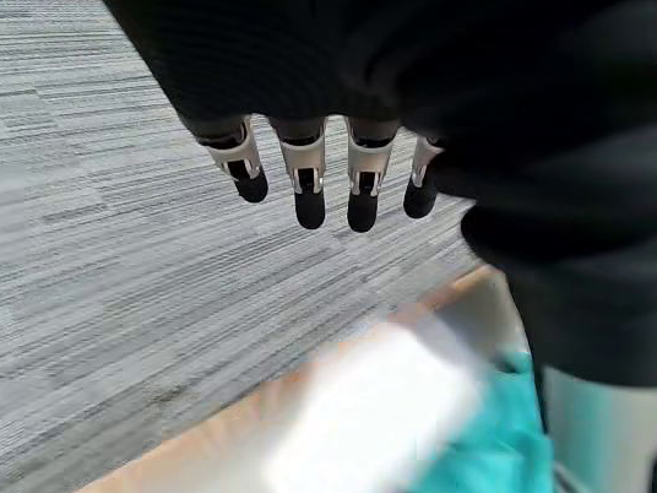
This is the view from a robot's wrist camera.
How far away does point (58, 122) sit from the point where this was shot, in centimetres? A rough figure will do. 68 centimetres.
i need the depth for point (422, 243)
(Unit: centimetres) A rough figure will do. It's roughly 88 centimetres from the lens.
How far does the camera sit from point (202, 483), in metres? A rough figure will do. Somewhere near 0.12 metres.
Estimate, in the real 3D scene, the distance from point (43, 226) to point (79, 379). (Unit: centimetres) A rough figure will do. 24 centimetres
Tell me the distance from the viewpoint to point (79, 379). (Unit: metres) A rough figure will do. It's about 0.50 metres away.
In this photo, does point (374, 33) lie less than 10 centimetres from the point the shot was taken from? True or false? True
